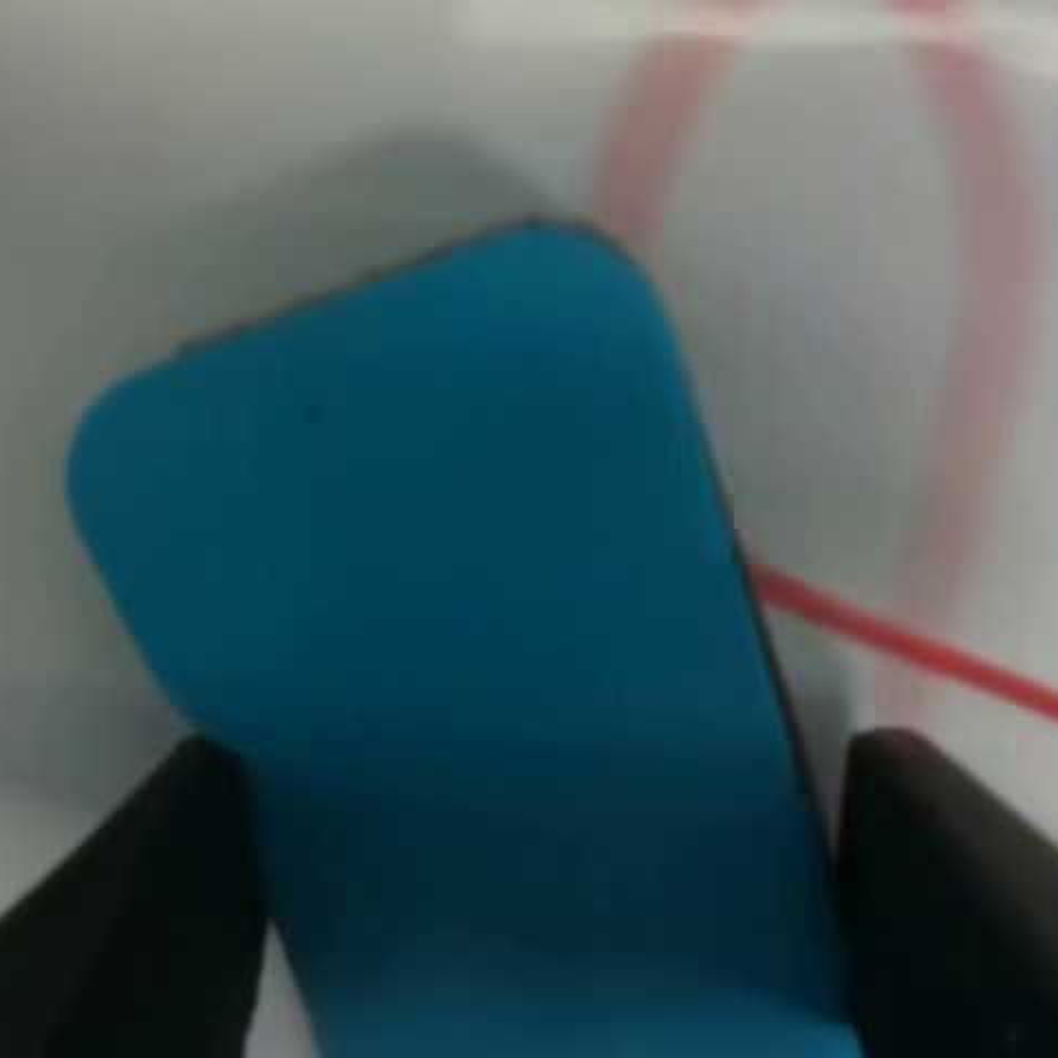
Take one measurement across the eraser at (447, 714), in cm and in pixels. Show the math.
Real span ≈ 4.2 cm
Opposite edges: (248, 776), (760, 619)
Span in the image = √((760 - 248)² + (776 - 619)²) = 536 px
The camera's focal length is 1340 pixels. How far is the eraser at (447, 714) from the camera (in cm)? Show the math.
Distance from the camera = focal length × real span / span in the image = 1340 × 4.2 / 536 = 10.5 cm
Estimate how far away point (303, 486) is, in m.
0.102
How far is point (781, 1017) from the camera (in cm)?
10.9
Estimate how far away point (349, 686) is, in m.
0.106
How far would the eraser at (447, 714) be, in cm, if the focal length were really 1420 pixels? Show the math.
Distance from the camera = focal length × real span / span in the image = 1420 × 4.2 / 536 = 11.1 cm
